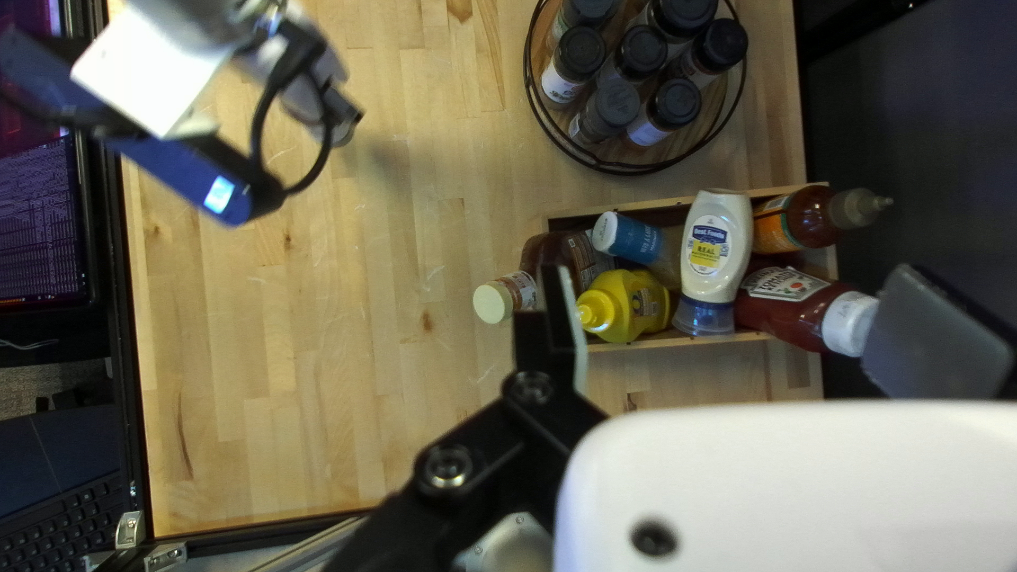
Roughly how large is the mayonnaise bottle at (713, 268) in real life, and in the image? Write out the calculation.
True span ≈ 13.8 cm
Edge pixels: (703, 334), (725, 190)
Apparent span = √((725 - 703)² + (334 - 190)²) = 146 px
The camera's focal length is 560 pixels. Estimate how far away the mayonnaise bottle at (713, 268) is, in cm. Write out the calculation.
Depth = focal length · true span / apparent span = 560 · 13.8 / 146 = 52.9 cm
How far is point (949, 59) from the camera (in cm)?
65.9
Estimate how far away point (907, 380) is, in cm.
14.2
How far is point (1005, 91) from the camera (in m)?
0.602
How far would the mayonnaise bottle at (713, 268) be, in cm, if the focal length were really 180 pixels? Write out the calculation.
Depth = focal length · true span / apparent span = 180 · 13.8 / 146 = 17.0 cm
